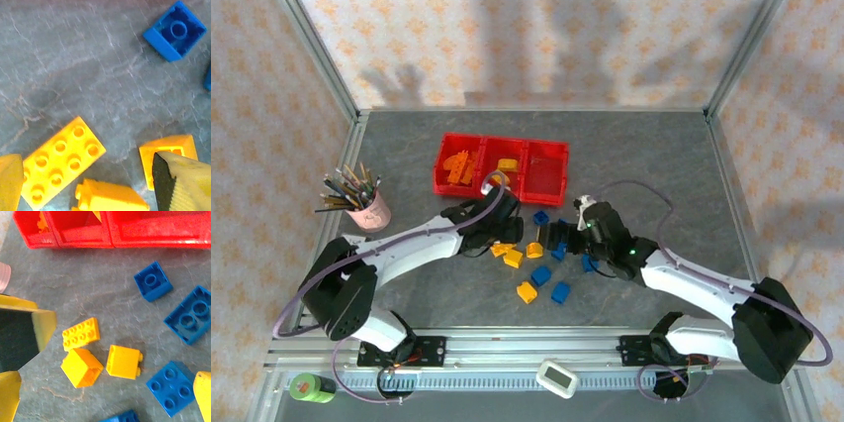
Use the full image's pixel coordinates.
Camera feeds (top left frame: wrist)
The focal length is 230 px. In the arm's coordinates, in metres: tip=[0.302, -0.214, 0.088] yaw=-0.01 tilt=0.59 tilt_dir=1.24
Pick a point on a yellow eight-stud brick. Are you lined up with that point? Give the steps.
Yellow eight-stud brick: at (61, 163)
Spot straight below the gripper: (67, 139)
Error right in the picture ~ -0.004 m
Error up in the picture ~ -0.017 m
Picture right, in the arm's axes = (cos(yaw), sin(yaw)) = (cos(-0.01), sin(-0.01)) = (1.000, -0.010)
Picture up, in the arm's axes = (-sin(yaw), cos(yaw)) = (0.010, 1.000)
Move = error right * picture right + error up * picture up = -0.004 * (1.000, -0.010) + (-0.017) * (0.010, 1.000) = (-0.004, -0.017) m
New position = tip + move = (0.302, -0.214) + (-0.004, -0.017) = (0.298, -0.231) m
Distance to move = sqrt((-0.004)**2 + (-0.017)**2) = 0.017 m
Lined up (within 0.02 m)? 0.017 < 0.02, so yes
